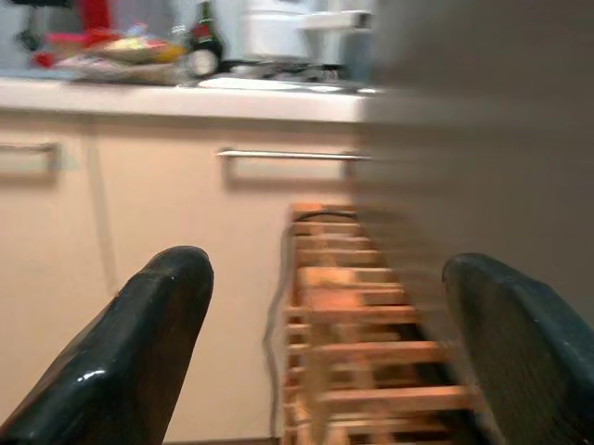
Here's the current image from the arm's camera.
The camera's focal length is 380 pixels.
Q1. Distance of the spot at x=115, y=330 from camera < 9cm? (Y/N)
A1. Y

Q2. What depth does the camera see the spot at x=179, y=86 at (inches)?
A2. 20.1

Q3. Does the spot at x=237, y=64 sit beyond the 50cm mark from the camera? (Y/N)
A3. Y

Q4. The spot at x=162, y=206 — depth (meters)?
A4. 0.578

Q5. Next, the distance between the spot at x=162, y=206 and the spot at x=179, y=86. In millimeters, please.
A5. 180

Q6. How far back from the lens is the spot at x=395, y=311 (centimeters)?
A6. 33.2

